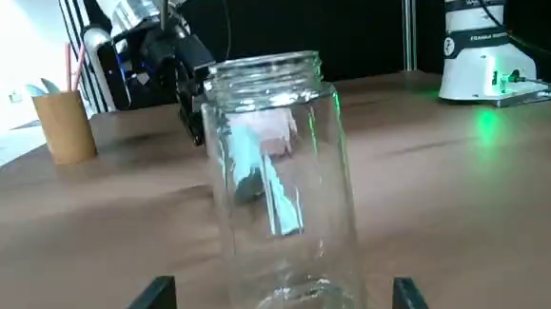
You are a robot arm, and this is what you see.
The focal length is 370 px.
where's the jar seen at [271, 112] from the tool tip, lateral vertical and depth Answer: About 0.7 cm to the left, 7.1 cm up and 1.8 cm forward.
